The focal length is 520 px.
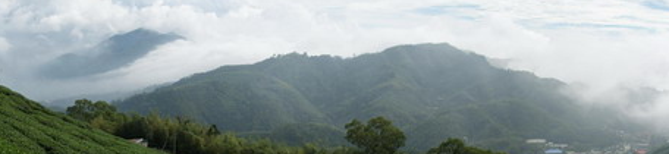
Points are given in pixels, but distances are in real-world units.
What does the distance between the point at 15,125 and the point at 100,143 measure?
9.55 m

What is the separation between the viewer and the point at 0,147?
2039 cm

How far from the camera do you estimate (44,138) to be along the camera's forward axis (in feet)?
98.7

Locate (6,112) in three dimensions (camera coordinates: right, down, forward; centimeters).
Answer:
(-2436, 260, 3796)

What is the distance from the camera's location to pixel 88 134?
144 ft

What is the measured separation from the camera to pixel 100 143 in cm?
4118

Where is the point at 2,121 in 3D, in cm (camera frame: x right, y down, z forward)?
(-2106, 278, 3237)

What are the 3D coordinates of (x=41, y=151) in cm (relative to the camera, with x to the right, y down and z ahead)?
(-1480, 378, 2585)

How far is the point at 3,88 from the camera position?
189 ft

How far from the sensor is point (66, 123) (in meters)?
47.7

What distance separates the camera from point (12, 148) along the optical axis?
834 inches

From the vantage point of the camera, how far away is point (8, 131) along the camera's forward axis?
28304 millimetres

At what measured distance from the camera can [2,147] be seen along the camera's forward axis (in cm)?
2053

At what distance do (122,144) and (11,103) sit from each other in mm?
11910
